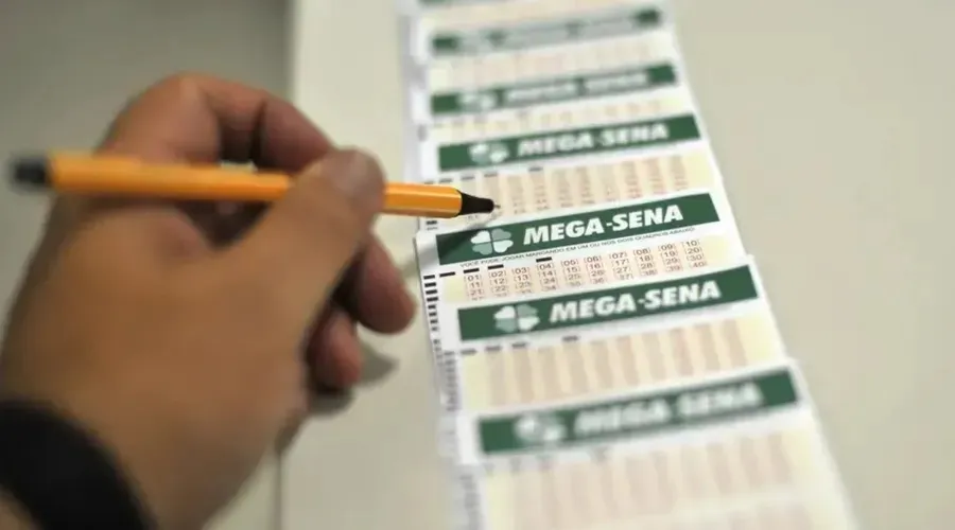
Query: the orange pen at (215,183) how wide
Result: 0.007m
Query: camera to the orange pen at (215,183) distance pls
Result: 0.347m
